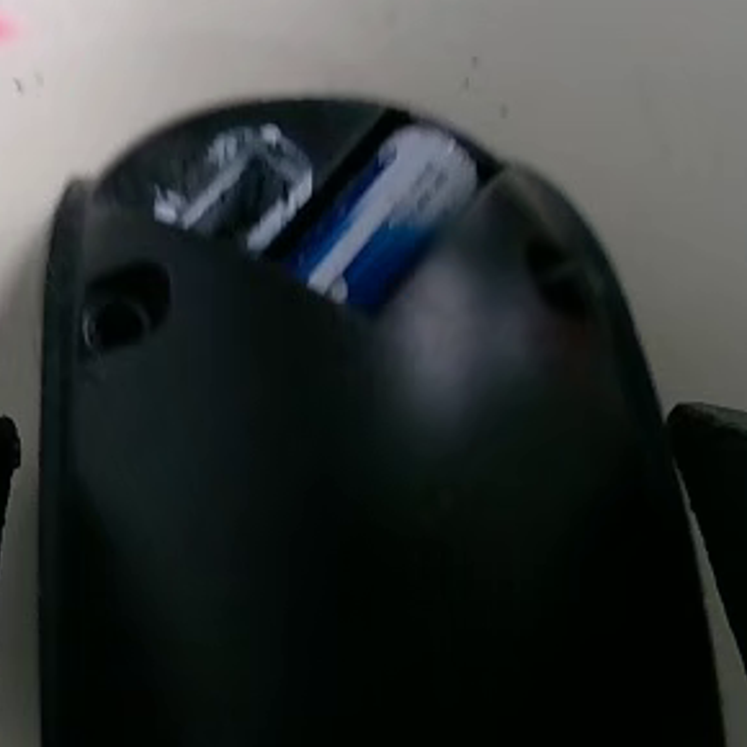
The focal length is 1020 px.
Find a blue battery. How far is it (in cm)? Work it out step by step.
Location: (372, 235)
Edge pixels: (348, 184), (425, 249)
Size in the image = √((425 − 348)² + (249 − 184)²) = 101 px
Real size ≈ 1.1 cm
Depth = focal length × real size ÷ size in the image = 1020 × 1.1 ÷ 101 = 11.1 cm
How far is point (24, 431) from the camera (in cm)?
10.9
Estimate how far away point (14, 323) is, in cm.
11.5
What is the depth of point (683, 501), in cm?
9.9
